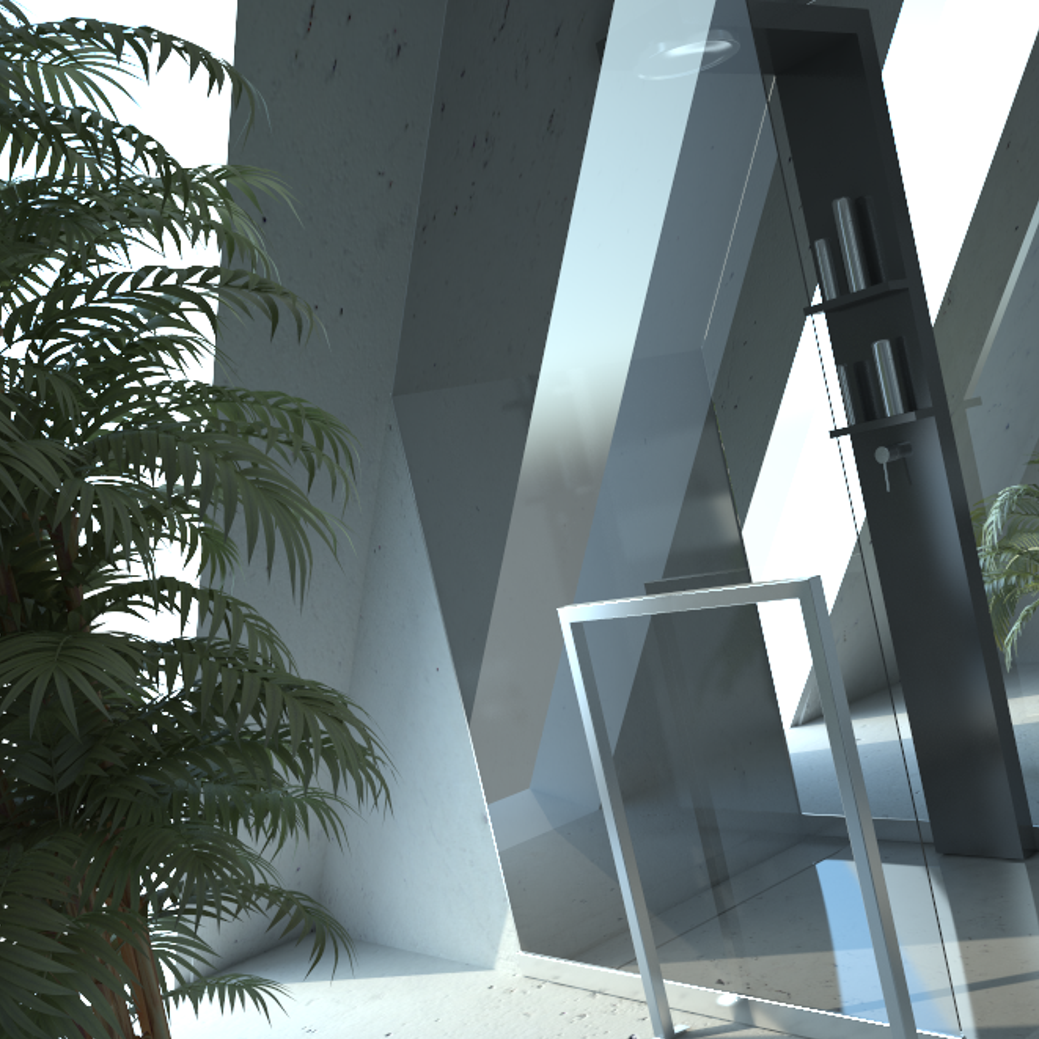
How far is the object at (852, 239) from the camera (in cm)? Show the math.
Opposite edges: (841, 196), (861, 291)
Real size ≈ 22.1 cm
Size in pixels = √((861 - 841)² + (291 - 196)²) = 97 px
Focal length ≈ 1390 px
Distance from the camera = focal length × real size / size in pixels = 1390 × 22.1 / 97 = 316.7 cm
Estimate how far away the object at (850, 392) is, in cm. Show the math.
Opposite edges: (843, 364), (857, 425)
Real size ≈ 14.7 cm
Size in pixels = √((857 - 843)² + (425 - 364)²) = 63 px
Distance from the camera = focal length × real size / size in pixels = 1390 × 14.7 / 63 = 324.3 cm
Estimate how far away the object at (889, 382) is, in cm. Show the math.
Opposite edges: (880, 339), (896, 416)
Real size ≈ 18.1 cm
Size in pixels = √((896 - 880)² + (416 - 339)²) = 79 px
Distance from the camera = focal length × real size / size in pixels = 1390 × 18.1 / 79 = 318.5 cm
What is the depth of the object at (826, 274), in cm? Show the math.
Opposite edges: (817, 238), (833, 300)
Real size ≈ 14.8 cm
Size in pixels = √((833 - 817)² + (300 - 238)²) = 64 px
Distance from the camera = focal length × real size / size in pixels = 1390 × 14.8 / 64 = 321.4 cm
